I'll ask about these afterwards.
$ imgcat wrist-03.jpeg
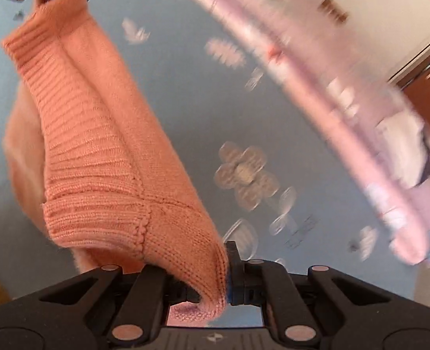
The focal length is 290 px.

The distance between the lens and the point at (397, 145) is 807 mm.
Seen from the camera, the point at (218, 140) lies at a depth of 745 mm.
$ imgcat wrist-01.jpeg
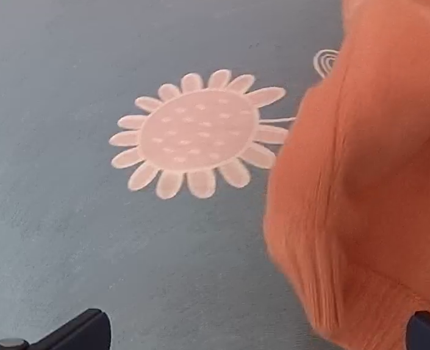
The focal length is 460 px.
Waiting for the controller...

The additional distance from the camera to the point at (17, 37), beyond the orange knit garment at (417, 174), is 358 mm.
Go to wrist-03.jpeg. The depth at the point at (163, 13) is 907 mm.
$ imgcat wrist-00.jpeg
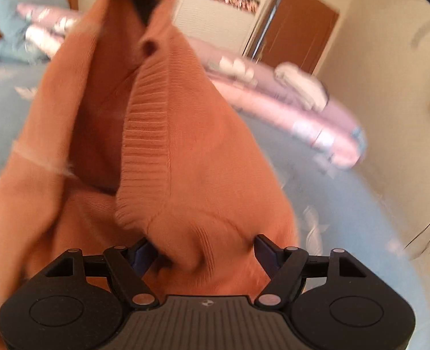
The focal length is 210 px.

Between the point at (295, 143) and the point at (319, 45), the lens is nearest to the point at (295, 143).
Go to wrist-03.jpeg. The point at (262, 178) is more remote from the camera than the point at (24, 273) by 330 mm.
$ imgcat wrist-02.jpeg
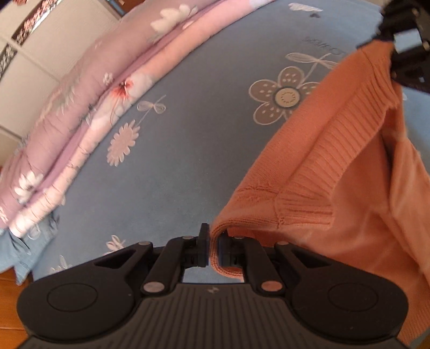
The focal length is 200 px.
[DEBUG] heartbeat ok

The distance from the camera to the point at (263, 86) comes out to 392 mm.
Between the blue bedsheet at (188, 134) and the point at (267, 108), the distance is 178 mm.
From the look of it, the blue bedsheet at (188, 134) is 435 mm from the camera.
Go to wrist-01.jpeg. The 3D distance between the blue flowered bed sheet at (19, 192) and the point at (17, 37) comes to 294 mm.
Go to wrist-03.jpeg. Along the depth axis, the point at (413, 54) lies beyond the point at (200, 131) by 1033 mm.
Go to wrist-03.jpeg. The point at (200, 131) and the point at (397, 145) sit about 623 mm from each other.
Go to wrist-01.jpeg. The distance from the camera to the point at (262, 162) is 332 mm.
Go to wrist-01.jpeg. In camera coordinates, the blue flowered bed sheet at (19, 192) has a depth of 371 mm.
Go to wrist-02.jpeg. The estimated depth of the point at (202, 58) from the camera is 525 mm.
